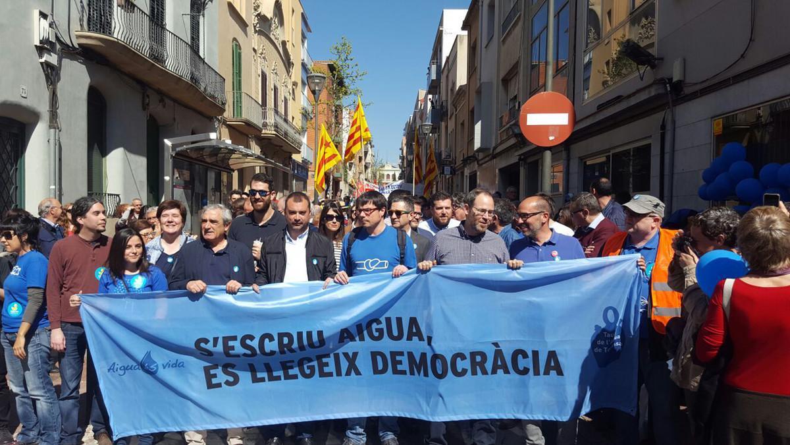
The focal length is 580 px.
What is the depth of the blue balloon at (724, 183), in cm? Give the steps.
Edges: (723, 172), (723, 198)
Actual span ≈ 27.4 cm
Span in pixels = 198 - 172 = 26 px
Distance from the camera = focal length * actual span / span in pixels = 580 * 27.4 / 26 = 611.2 cm
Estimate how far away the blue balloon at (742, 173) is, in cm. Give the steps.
Edges: (729, 176), (753, 167)
Actual span ≈ 26.5 cm
Span in pixels = sqrt((753 - 729)^2 + (176 - 167)^2) = 26 px
Distance from the camera = focal length * actual span / span in pixels = 580 * 26.5 / 26 = 591.2 cm
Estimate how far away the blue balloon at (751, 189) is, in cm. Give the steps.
Edges: (735, 190), (764, 190)
Actual span ≈ 27.4 cm
Span in pixels = 764 - 735 = 29 px
Distance from the camera = focal length * actual span / span in pixels = 580 * 27.4 / 29 = 548.0 cm
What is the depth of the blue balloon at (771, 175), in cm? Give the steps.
Edges: (769, 163), (769, 187)
Actual span ≈ 22.0 cm
Span in pixels = 187 - 163 = 24 px
Distance from the camera = focal length * actual span / span in pixels = 580 * 22.0 / 24 = 531.7 cm
